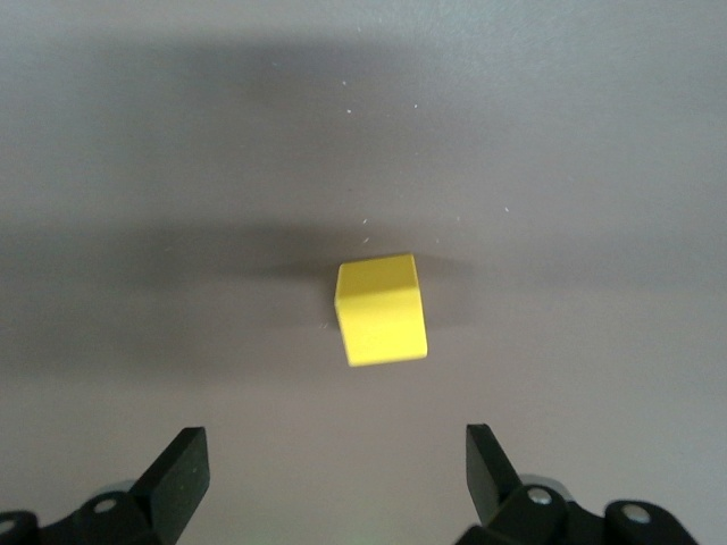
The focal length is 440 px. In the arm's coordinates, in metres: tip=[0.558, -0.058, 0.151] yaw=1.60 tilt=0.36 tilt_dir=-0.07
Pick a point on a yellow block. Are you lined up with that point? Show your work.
Yellow block: pixel (379, 311)
Spot straight below the gripper: (353, 282)
Gap right in the picture ≈ 0.016 m
Gap up in the picture ≈ -0.013 m
Picture right, in the arm's axes = (cos(yaw), sin(yaw)) = (cos(1.60), sin(1.60)) = (-0.029, 1.000)
Picture up, in the arm's axes = (-sin(yaw), cos(yaw)) = (-1.000, -0.029)
Move = gap right * picture right + gap up * picture up = 0.016 * (-0.029, 1.000) + (-0.013) * (-1.000, -0.029) = (0.013, 0.016) m
Goal = tip + move = (0.558, -0.058) + (0.013, 0.016) = (0.571, -0.042) m
Length of the move = sqrt(0.013^2 + 0.016^2) = 0.021 m
Lined up (within 0.02 m)? 0.021 >= 0.02, so no
